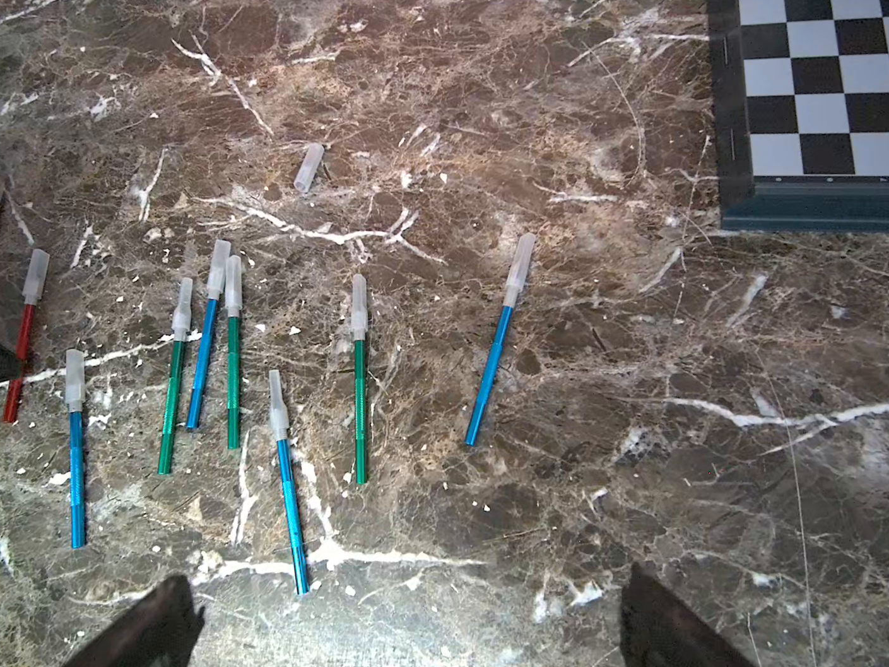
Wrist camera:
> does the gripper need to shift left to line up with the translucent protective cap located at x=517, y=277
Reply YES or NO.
NO
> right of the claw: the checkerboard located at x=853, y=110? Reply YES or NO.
YES
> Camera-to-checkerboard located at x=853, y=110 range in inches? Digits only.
10.4
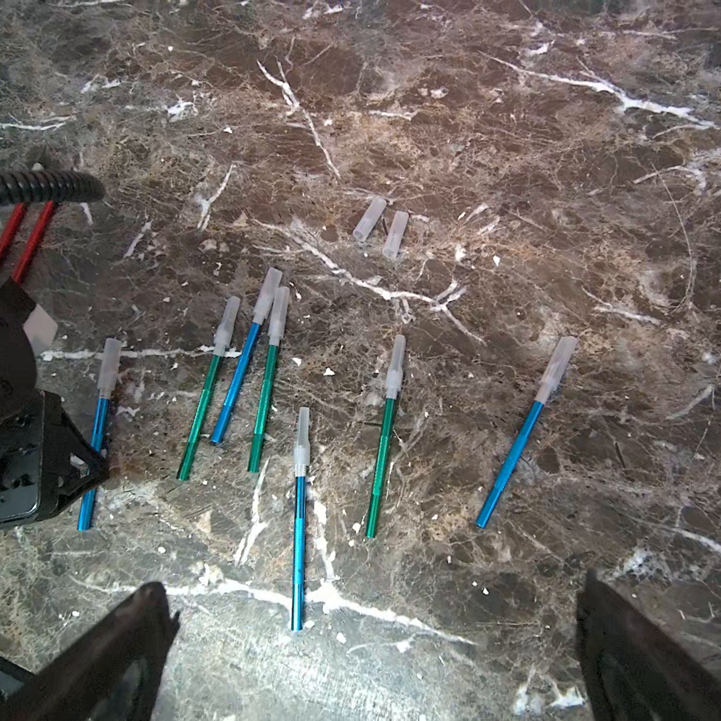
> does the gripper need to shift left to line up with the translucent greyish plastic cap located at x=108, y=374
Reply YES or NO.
YES
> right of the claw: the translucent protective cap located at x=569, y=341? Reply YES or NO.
YES
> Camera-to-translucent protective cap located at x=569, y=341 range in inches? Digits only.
11.9
